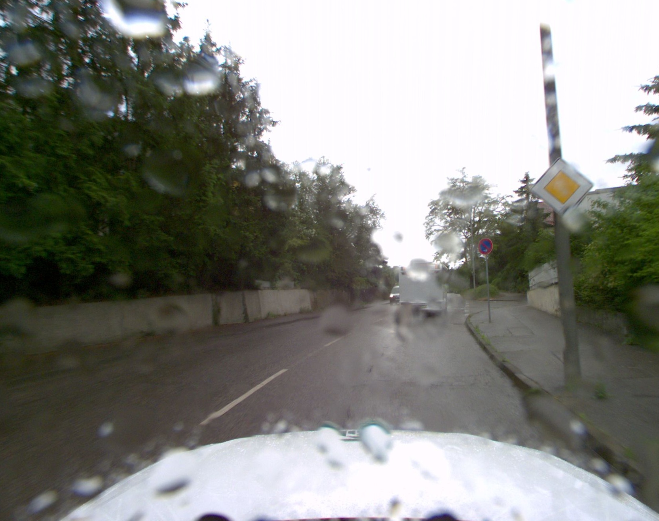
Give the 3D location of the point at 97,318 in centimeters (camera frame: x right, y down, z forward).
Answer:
(-626, 156, 1070)

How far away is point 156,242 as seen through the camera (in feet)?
34.8

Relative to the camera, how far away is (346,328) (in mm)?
14931

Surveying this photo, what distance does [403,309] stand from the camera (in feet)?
62.1

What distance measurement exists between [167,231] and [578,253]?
13.6m

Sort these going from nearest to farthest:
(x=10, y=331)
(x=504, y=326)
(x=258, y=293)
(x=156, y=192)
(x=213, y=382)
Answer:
(x=213, y=382) → (x=10, y=331) → (x=504, y=326) → (x=156, y=192) → (x=258, y=293)

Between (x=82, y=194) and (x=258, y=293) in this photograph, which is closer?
(x=82, y=194)

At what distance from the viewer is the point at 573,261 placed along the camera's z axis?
1271 cm

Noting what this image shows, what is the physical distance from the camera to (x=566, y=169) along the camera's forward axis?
5082 millimetres

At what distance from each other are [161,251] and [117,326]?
2.57 m

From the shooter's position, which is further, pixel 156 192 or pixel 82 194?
pixel 156 192

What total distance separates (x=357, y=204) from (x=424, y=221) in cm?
2382

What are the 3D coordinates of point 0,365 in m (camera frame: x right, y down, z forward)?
(-6.51, 2.08, 7.91)

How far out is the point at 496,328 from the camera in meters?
11.3

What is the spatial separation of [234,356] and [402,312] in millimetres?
11755

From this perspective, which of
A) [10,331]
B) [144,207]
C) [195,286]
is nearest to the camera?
[10,331]

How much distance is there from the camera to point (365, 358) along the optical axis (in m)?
8.18

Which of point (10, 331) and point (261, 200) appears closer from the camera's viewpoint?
point (10, 331)

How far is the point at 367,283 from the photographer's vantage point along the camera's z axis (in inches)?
1658

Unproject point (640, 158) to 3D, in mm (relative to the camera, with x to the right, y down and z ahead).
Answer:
(3938, -1265, 4716)

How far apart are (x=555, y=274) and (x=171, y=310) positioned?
552 inches

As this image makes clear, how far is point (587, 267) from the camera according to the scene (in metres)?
10.4

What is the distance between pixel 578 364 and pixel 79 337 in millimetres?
11225
